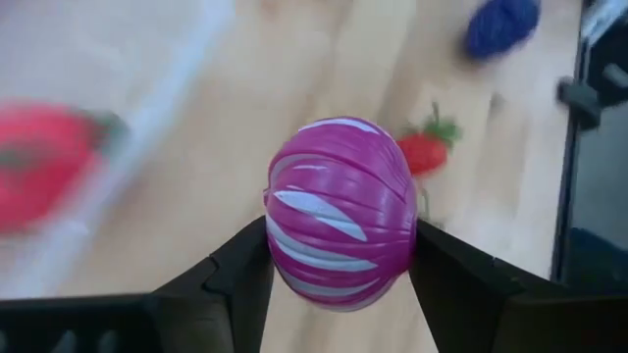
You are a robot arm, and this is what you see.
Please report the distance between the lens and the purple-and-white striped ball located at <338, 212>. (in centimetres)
7.5 cm
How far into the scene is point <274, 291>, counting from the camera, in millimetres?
176 mm
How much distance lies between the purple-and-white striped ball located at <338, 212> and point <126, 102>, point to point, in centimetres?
15.3 cm
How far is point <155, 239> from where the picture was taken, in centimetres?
16.1 cm
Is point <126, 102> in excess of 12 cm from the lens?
yes
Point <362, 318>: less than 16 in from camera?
yes
